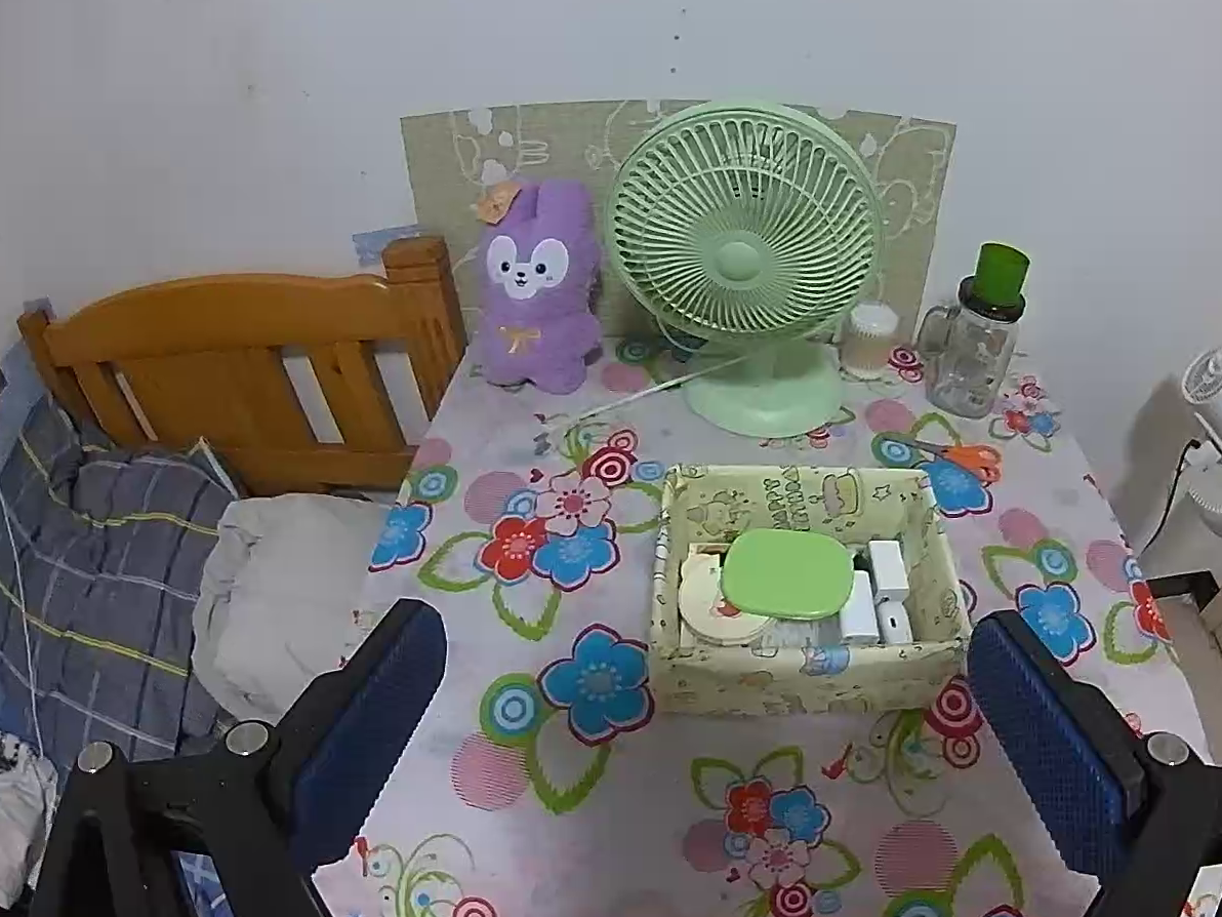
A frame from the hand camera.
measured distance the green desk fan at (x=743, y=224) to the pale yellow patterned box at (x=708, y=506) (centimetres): 21
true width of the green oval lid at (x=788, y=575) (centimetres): 9
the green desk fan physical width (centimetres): 21
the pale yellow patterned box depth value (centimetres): 47
